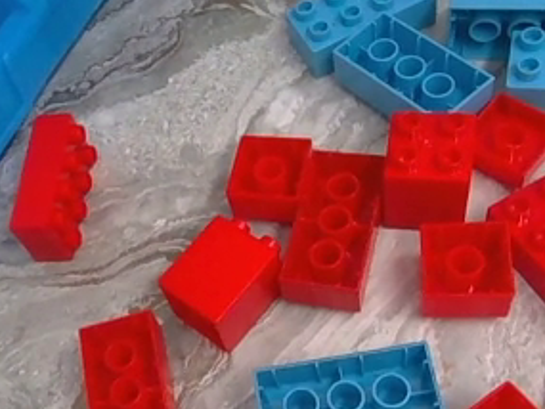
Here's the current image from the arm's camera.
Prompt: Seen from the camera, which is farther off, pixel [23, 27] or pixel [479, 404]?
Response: Pixel [23, 27] sits farther back.

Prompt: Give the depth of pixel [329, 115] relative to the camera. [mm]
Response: Close to 370 millimeters.

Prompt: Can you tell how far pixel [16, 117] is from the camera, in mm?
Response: 366 millimeters.

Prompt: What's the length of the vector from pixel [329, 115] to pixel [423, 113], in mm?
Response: I'd say 65 millimeters.

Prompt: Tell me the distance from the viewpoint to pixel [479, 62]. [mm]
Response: Looks like 373 millimeters.

